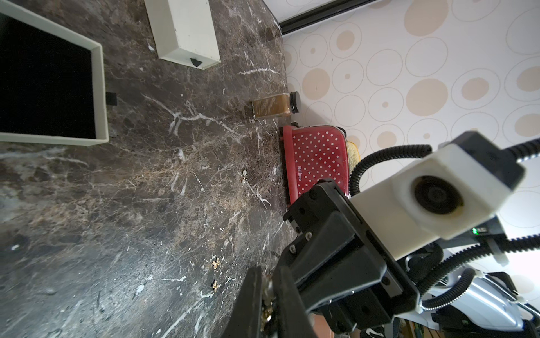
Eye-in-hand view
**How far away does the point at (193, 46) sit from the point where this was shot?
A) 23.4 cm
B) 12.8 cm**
A) 23.4 cm

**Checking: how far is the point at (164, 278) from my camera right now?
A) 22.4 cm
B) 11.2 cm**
A) 22.4 cm

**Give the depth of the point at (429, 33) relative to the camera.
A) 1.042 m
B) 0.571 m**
B) 0.571 m

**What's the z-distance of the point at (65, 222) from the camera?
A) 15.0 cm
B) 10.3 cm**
A) 15.0 cm

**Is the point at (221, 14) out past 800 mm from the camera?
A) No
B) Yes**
A) No

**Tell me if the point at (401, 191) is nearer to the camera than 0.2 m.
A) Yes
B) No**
A) Yes

